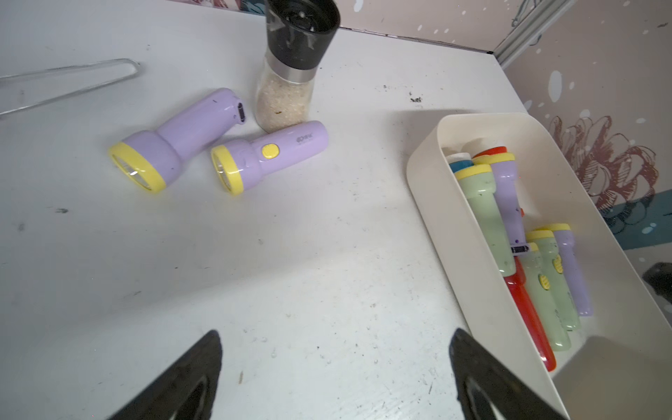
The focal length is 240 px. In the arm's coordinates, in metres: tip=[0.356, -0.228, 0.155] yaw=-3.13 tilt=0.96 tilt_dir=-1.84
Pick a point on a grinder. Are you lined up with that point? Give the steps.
Grinder: pixel (286, 90)
Going straight down, the gripper lands at: (278, 331)
Offset right in the image ~ -0.022 m (measured in the arm's xy plane; from this camera angle, the point appears right of the landing spot)
Offset up in the image ~ 0.201 m
Image right, in the arm's axes = (cos(yaw), sin(yaw)) = (cos(-3.13), sin(-3.13)) = (-1.000, -0.012)
Image up, in the arm's axes = (-sin(yaw), cos(yaw)) = (0.012, -1.000)
Move = offset right * image right + offset up * image up = -0.022 * (-1.000, -0.012) + 0.201 * (0.012, -1.000) = (0.024, -0.201) m
Target = tip + move = (0.356, -0.228) + (0.024, -0.201) = (0.380, -0.429) m
Length of the move = sqrt(0.024**2 + (-0.201)**2) = 0.202 m
Lined up (within 0.02 m)? 0.202 >= 0.02, so no
